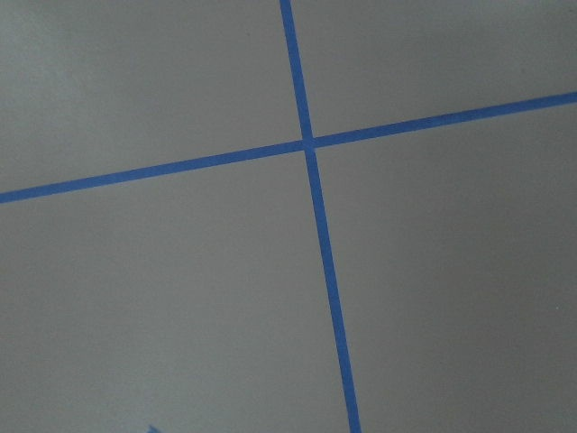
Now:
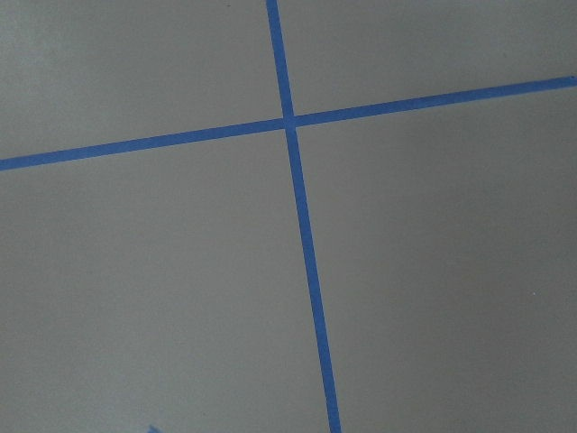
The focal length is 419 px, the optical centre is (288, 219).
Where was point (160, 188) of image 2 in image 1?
[185, 210]
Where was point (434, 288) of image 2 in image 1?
[455, 304]
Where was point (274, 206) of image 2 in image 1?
[295, 225]
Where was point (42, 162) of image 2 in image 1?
[75, 189]
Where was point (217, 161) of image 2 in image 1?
[239, 184]
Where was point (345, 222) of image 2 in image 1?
[365, 240]
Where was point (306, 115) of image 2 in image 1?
[325, 136]
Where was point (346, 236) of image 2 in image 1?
[367, 254]
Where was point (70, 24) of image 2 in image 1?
[99, 58]
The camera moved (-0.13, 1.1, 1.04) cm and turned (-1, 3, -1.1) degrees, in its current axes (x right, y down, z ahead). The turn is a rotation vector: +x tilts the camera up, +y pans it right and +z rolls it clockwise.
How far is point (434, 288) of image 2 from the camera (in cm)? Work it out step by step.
Match in image 1: (455, 304)
Lens distortion: small
Without the rotation = (455, 304) rotated by (1, -3, 1.1) degrees = (428, 298)
Disparity in y = 298 − 288 = 10 px
Pixels from centre = 298 − 219 = 79 px
Depth = (focal length × move down − pixels from centre × move ahead) ÷ disparity = (419 × 1.1 − 79 × 1.04) ÷ 10 = (460.9 − 82.16) ÷ 10 = 378.74 ÷ 10 = 37.9 cm
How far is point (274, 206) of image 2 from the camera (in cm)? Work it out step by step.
Match in image 1: (295, 225)
Lens distortion: small
Without the rotation = (295, 225) rotated by (1, -3, 1.1) degrees = (273, 218)
Disparity in y = 218 − 206 = 12 px
Pixels from centre = 218 − 219 = -1 px
Depth = (focal length × move down − pixels from centre × move ahead) ÷ disparity = (419 × 1.1 − (-1) × 1.04) ÷ 12 = (460.9 − (-1.04)) ÷ 12 = 461.94 ÷ 12 = 38.5 cm
